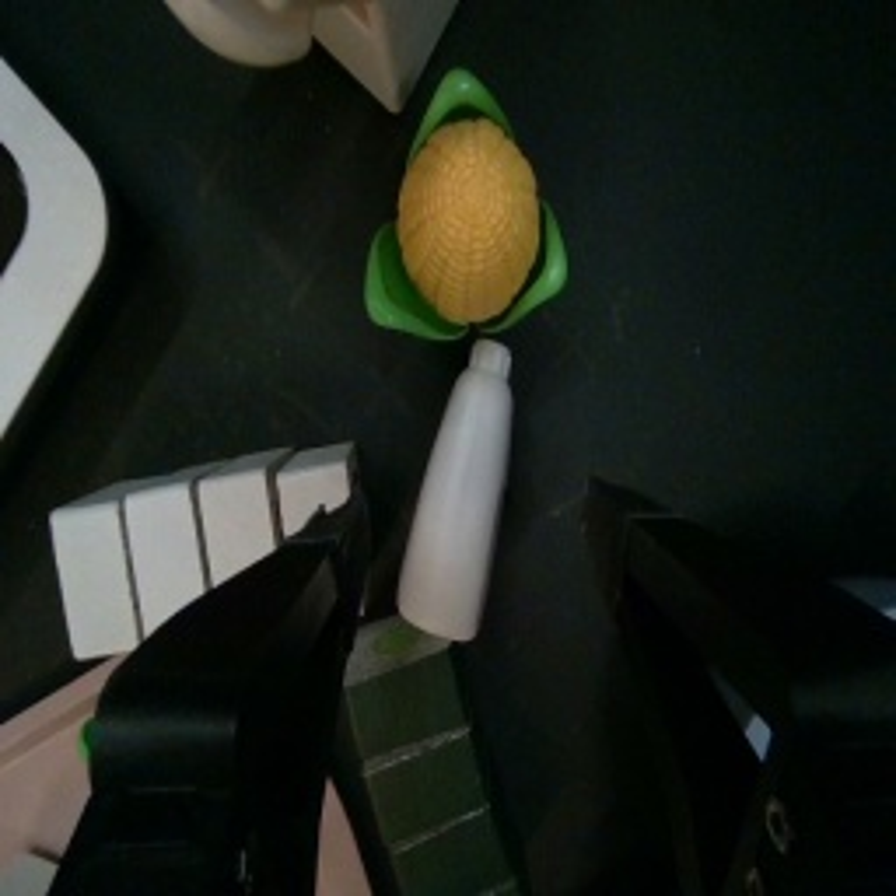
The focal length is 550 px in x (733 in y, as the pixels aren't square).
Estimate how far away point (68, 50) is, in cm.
20.4
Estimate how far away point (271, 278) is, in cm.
21.0
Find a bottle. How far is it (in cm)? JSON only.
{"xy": [446, 568], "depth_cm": 16.6}
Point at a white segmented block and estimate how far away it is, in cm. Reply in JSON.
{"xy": [239, 523], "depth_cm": 17.7}
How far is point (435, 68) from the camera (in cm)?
20.5
